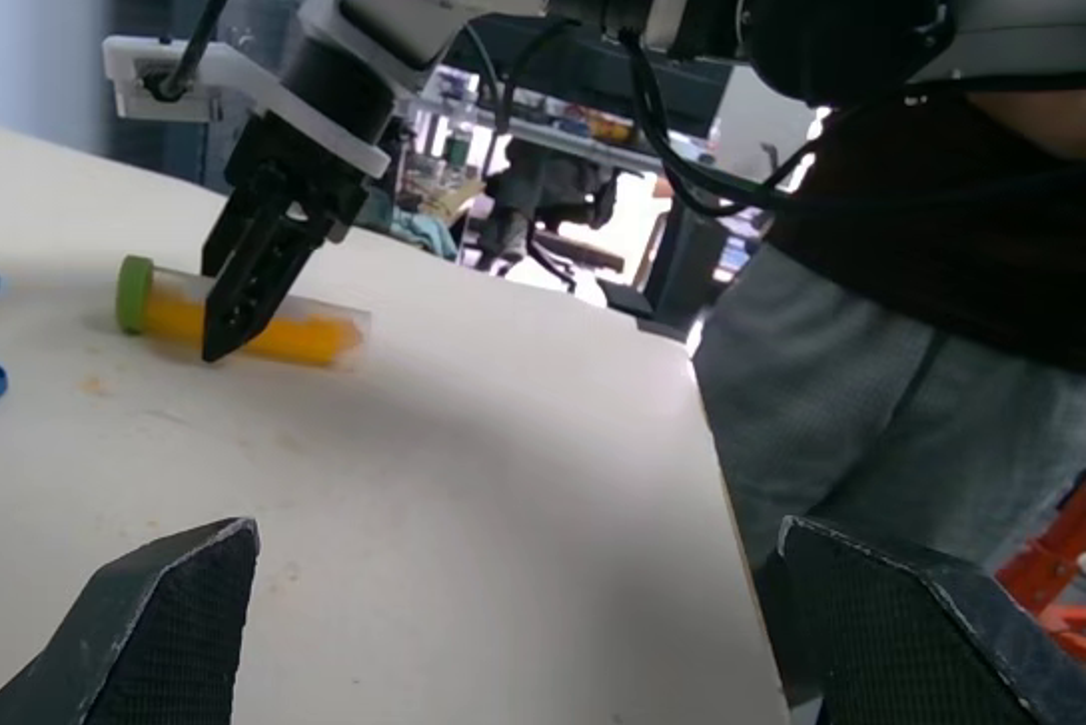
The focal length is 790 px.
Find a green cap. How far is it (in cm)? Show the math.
Location: (138, 268)
Opposite edges: (126, 332), (139, 255)
Size in pixels = sqrt((139 - 126)^2 + (332 - 255)^2) = 78 px
Physical size ≈ 3.5 cm
Distance = focal length * physical size / size in pixels = 790 * 3.5 / 78 = 35.4 cm
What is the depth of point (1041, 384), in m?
0.654
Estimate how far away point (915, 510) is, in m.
0.736
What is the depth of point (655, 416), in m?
0.448
